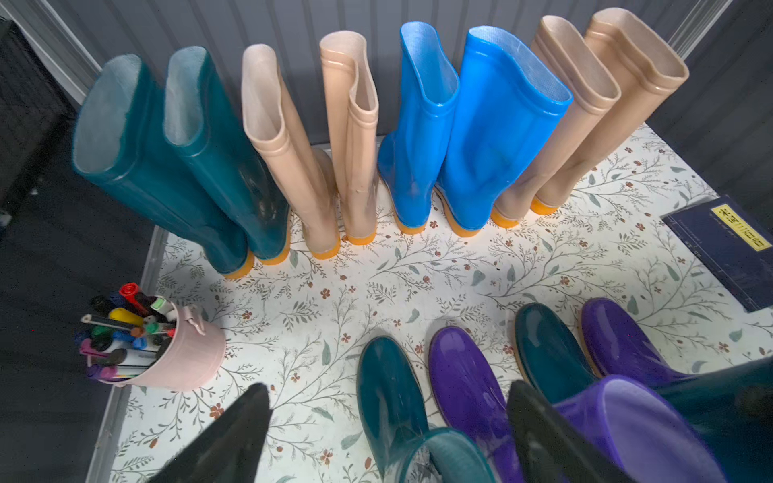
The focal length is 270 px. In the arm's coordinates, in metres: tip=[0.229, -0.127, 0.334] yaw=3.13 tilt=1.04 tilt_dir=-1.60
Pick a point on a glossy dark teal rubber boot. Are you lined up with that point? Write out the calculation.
Glossy dark teal rubber boot: at (385, 410)
Going straight down, the gripper lands at: (382, 415)
Offset right in the picture ≈ 0.003 m
Offset up in the picture ≈ 0.005 m
Picture right, in the arm's axes = (cos(yaw), sin(yaw)) = (cos(3.13), sin(3.13)) = (-1.000, 0.012)
Picture up, in the arm's axes = (-sin(yaw), cos(yaw)) = (-0.012, -1.000)
Move = offset right · picture right + offset up · picture up = 0.003 · (-1.000, 0.012) + 0.005 · (-0.012, -1.000) = (-0.003, -0.005) m
New position = tip + move = (0.229, -0.127) + (-0.003, -0.005) = (0.226, -0.132) m
Distance to move = √((-0.003)² + (-0.005)²) = 0.006 m
Lined up (within 0.02 m)? 0.006 < 0.02, so yes
